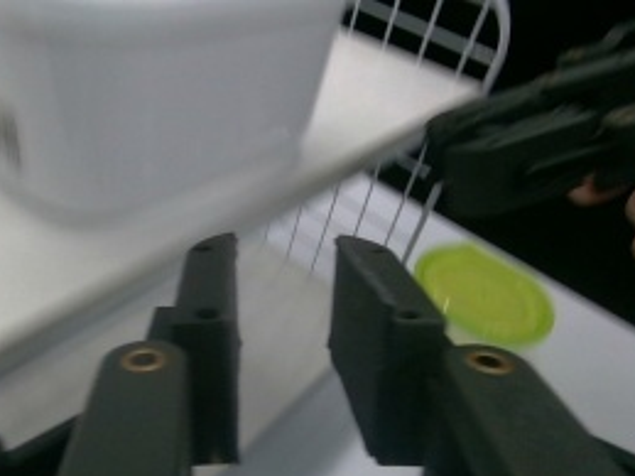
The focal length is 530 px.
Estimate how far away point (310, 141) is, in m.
0.214
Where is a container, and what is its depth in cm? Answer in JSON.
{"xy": [106, 101], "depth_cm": 13.5}
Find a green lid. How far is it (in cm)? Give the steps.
Location: (494, 300)
Opposite edges: (418, 260), (550, 331)
Size in the image = sqrt((550 - 418)^2 + (331 - 260)^2) = 150 px
Physical size: about 10.7 cm
Distance from the camera = focal length * physical size / size in the image = 530 * 10.7 / 150 = 37.8 cm
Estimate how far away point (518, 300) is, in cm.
40.9
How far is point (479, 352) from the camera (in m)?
0.077
